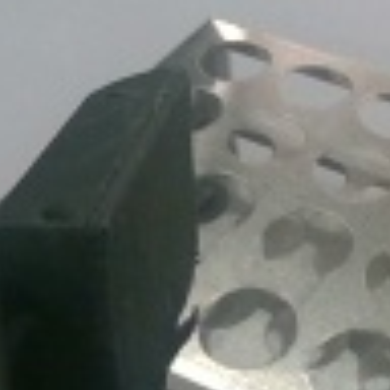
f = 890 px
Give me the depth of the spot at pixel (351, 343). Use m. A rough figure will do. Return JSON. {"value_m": 0.16}
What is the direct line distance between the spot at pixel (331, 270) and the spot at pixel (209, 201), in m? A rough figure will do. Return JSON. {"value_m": 0.03}
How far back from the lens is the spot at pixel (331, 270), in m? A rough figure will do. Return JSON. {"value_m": 0.17}
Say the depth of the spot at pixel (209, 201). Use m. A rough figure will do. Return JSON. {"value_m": 0.19}
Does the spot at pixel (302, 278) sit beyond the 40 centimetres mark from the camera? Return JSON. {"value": false}
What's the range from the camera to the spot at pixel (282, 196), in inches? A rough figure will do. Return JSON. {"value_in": 7}
